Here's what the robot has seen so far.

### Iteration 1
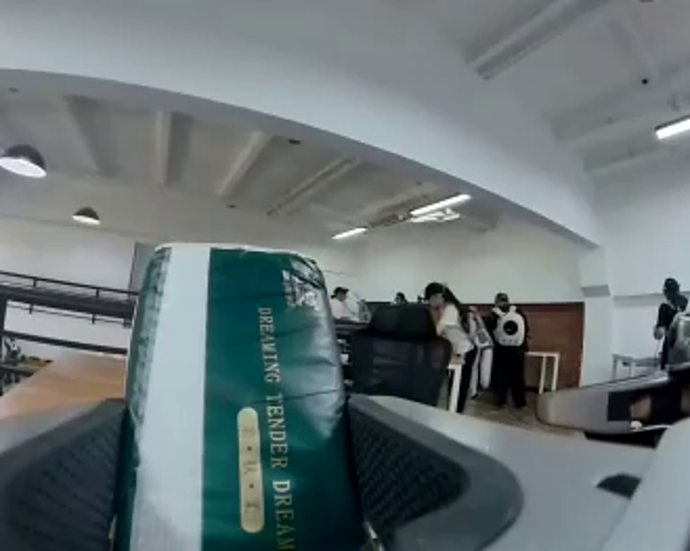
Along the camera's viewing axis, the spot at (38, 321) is 13.5 feet out.

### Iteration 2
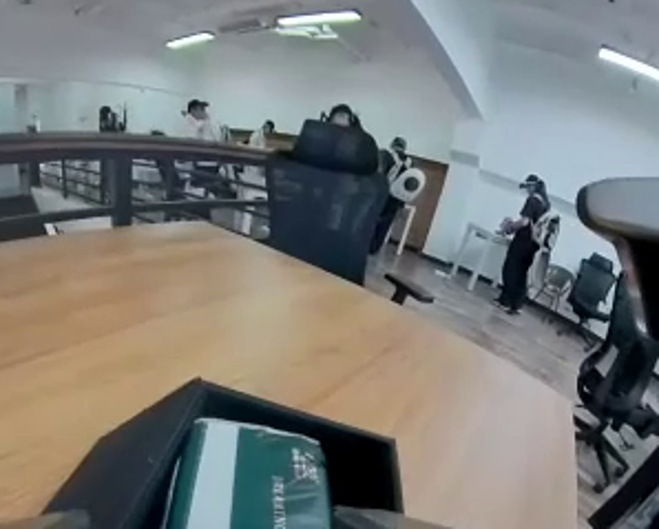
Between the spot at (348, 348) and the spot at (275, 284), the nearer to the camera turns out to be the spot at (348, 348).
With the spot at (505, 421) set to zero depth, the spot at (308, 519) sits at -1.0 feet.
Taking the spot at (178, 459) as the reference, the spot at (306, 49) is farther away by 17.3 feet.
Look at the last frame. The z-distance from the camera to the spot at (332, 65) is 17.5 feet.
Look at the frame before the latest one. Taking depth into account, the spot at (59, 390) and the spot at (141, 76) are 5.2 feet apart.
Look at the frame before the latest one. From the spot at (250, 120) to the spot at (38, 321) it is 19.5 feet.
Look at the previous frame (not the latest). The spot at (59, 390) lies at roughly 2.0 feet from the camera.
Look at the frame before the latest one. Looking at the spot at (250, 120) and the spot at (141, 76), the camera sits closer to the spot at (141, 76).
